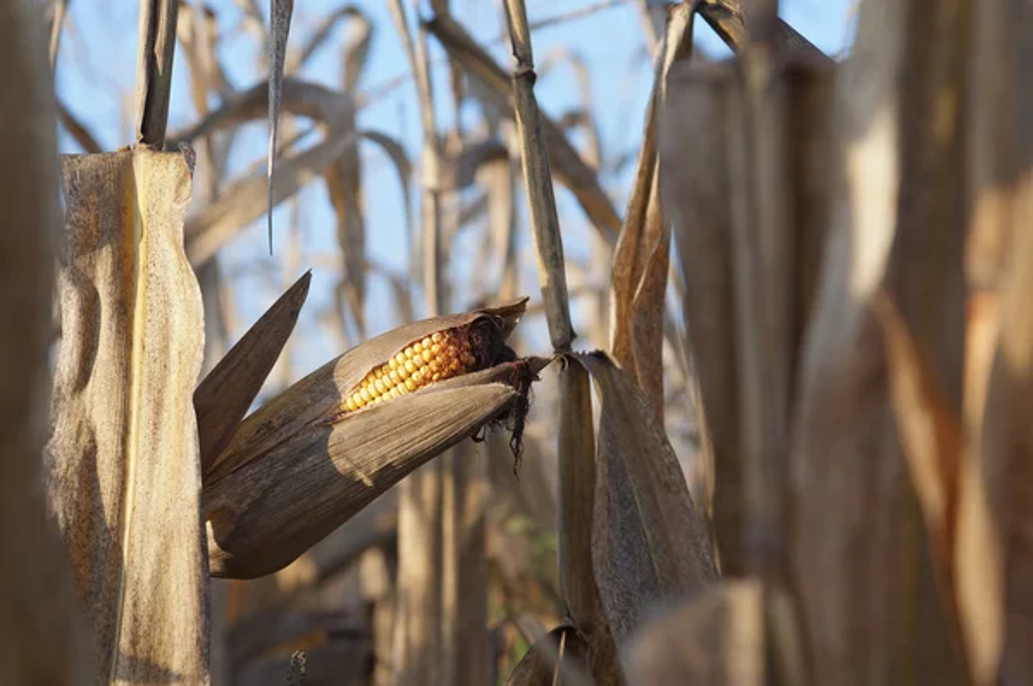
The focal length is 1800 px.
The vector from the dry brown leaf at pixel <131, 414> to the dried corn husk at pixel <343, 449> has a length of 11.8 cm.
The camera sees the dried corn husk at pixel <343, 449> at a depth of 100.6 cm.
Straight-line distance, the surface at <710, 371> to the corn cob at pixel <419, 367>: 31.7 cm.
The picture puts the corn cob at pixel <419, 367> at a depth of 104.3 cm.
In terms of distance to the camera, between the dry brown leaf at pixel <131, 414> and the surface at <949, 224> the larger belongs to the dry brown leaf at pixel <131, 414>.
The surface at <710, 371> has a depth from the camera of 75.7 cm.
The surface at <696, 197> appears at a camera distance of 74.8 cm.
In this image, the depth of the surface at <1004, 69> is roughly 71.3 cm.
